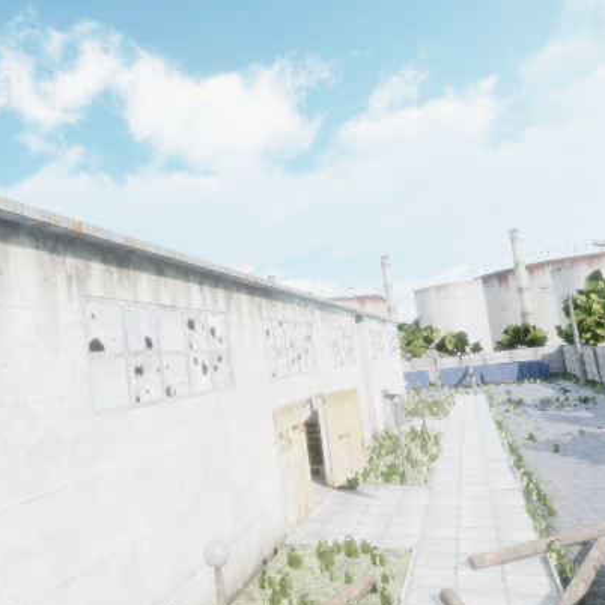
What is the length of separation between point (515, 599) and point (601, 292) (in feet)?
166

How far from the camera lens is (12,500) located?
5.90m

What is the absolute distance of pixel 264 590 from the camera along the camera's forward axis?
11.4 meters

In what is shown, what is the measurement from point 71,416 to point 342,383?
18152 millimetres

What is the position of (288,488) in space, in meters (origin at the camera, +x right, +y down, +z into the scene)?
(-0.53, 5.98, 15.23)

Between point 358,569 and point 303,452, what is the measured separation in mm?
5180

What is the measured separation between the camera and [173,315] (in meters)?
15.2

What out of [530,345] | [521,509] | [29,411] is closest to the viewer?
[29,411]

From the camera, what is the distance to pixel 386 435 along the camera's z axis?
31258 millimetres

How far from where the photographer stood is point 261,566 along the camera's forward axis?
12609mm

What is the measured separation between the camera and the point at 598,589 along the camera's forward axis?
1086 centimetres

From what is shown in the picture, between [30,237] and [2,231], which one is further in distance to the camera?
[30,237]

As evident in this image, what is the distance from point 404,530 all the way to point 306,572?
3934 millimetres

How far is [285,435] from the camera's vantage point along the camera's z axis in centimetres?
1570

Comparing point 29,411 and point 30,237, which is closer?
point 29,411

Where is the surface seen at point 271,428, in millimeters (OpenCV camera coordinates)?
(-1028, 3940, 14807)

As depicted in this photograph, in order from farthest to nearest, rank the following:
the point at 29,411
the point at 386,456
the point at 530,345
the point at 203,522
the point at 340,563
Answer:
the point at 530,345, the point at 386,456, the point at 340,563, the point at 203,522, the point at 29,411

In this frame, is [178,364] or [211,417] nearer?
[211,417]

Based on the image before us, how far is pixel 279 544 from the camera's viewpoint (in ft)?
45.8

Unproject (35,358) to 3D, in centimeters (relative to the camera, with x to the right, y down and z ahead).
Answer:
(-398, 85, 665)

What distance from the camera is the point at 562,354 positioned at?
6607 centimetres

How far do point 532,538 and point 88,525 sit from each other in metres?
12.0

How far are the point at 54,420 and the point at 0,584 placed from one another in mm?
2219
